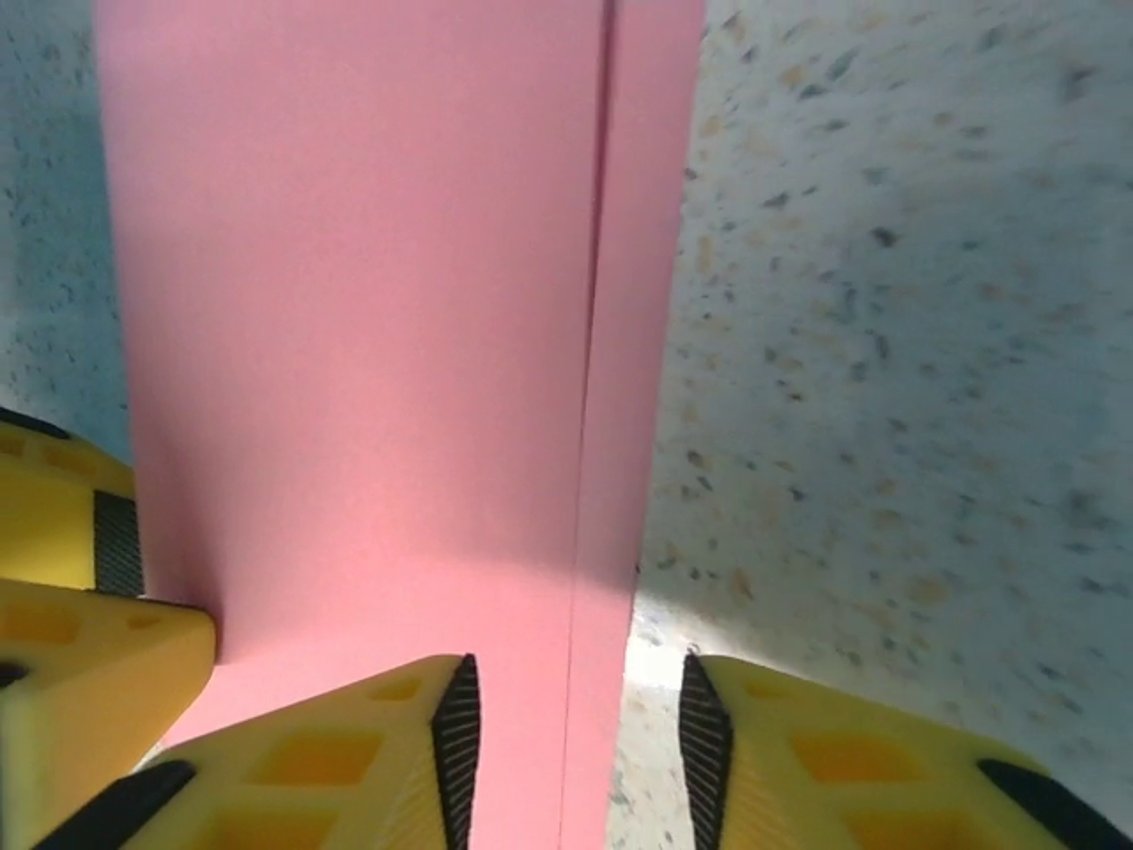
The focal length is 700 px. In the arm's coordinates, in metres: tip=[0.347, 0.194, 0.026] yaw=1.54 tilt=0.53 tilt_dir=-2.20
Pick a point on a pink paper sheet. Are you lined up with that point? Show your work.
Pink paper sheet: at (351, 181)
Where the gripper would land: (631, 631)
Error right in the picture ~ -0.044 m
Error up in the picture ~ 0.072 m
Picture right, in the arm's axes = (cos(yaw), sin(yaw)) = (cos(1.54), sin(1.54)) = (0.031, 1.000)
Picture up, in the arm's axes = (-sin(yaw), cos(yaw)) = (-1.000, 0.031)
Move = error right * picture right + error up * picture up = -0.044 * (0.031, 1.000) + 0.072 * (-1.000, 0.031) = (-0.073, -0.042) m
New position = tip + move = (0.347, 0.194) + (-0.073, -0.042) = (0.274, 0.152) m
Distance to move = sqrt((-0.073)**2 + (-0.042)**2) = 0.084 m
Lined up (within 0.02 m)? 0.084 >= 0.02, so no
